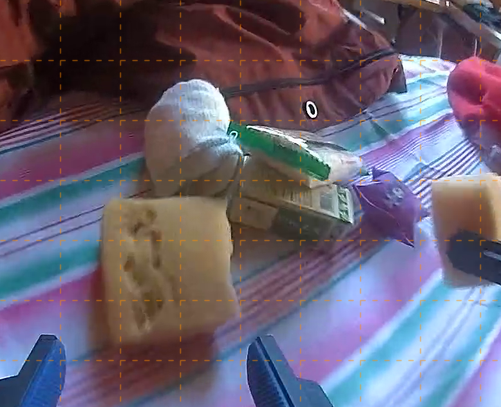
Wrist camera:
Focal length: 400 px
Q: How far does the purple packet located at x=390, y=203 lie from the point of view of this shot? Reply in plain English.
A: The purple packet located at x=390, y=203 is at a depth of 25.1cm.
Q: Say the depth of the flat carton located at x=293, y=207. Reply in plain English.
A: Looking through the camera, the flat carton located at x=293, y=207 is about 21.9cm away.
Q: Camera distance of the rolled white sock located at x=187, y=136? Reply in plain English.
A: The rolled white sock located at x=187, y=136 has a depth from the camera of 20.6cm.
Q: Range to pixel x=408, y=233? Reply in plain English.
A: The range from the camera to pixel x=408, y=233 is 24.8cm.
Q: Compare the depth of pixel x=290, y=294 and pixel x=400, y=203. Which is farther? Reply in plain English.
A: Comparing pixel x=290, y=294 with pixel x=400, y=203, the object at greater depth is pixel x=400, y=203.
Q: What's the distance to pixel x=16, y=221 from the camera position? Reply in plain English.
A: The distance between the lens and pixel x=16, y=221 is 18.9cm.
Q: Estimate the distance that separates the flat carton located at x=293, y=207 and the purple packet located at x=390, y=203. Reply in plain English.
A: The distance separating the flat carton located at x=293, y=207 and the purple packet located at x=390, y=203 is roughly 7.6cm.
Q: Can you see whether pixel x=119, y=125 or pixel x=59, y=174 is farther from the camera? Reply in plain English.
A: From the camera's viewpoint, the farther of pixel x=119, y=125 and pixel x=59, y=174 is pixel x=119, y=125.
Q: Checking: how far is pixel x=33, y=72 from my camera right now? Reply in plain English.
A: The image puts pixel x=33, y=72 at a depth of 23.1cm.
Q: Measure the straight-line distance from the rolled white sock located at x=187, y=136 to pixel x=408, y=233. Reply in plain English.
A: Measured point to point, the rolled white sock located at x=187, y=136 and pixel x=408, y=233 are 15.3cm apart.
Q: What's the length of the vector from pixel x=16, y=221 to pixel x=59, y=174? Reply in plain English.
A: A straight line from pixel x=16, y=221 to pixel x=59, y=174 would be 4.3cm long.
